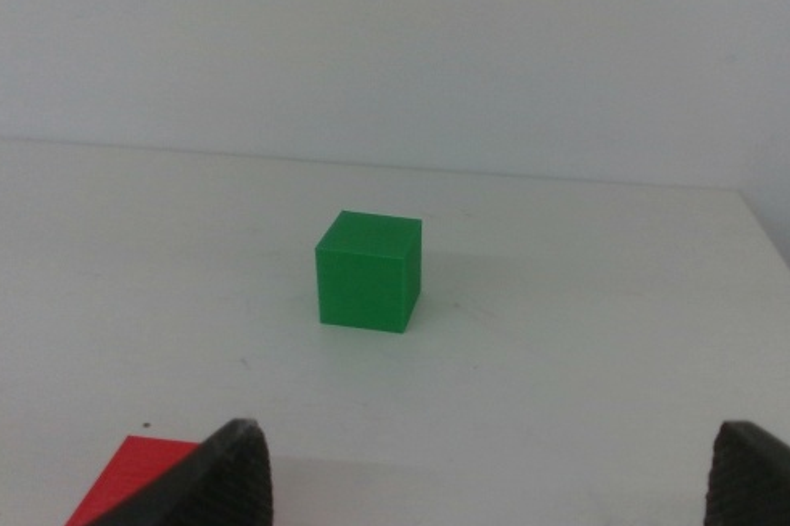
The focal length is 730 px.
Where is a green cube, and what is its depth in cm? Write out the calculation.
Pixel: (369, 267)
Opposite edges: (361, 327), (374, 215)
Size in the image = √((374 - 361)² + (327 - 215)²) = 113 px
Real size ≈ 6.7 cm
Distance = focal length · real size / size in the image = 730 · 6.7 / 113 = 43.3 cm
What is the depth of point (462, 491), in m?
0.32
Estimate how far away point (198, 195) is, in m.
0.55
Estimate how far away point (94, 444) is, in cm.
32.0
